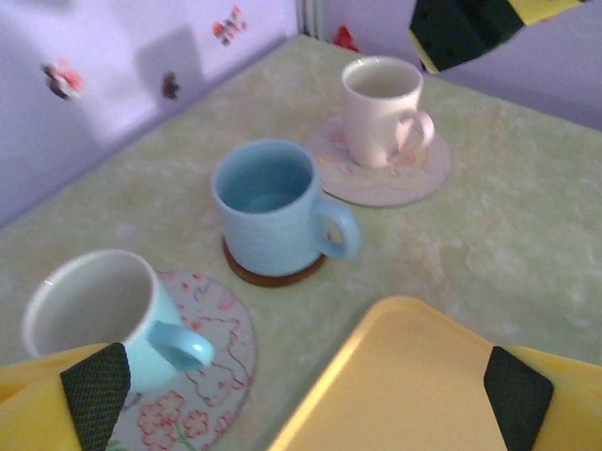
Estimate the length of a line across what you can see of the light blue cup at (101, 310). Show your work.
Real span ≈ 12.3 cm
Opposite edges: (37, 289), (212, 348)
Span in the image = sqrt((212 - 37)^2 + (348 - 289)^2) = 185 px
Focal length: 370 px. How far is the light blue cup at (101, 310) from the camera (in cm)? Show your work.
Depth = focal length * real span / span in the image = 370 * 12.3 / 185 = 24.6 cm
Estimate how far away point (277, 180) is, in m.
0.368
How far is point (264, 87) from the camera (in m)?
0.565
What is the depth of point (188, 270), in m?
0.371
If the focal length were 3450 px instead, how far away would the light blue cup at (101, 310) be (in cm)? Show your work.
Depth = focal length * real span / span in the image = 3450 * 12.3 / 185 = 229.4 cm
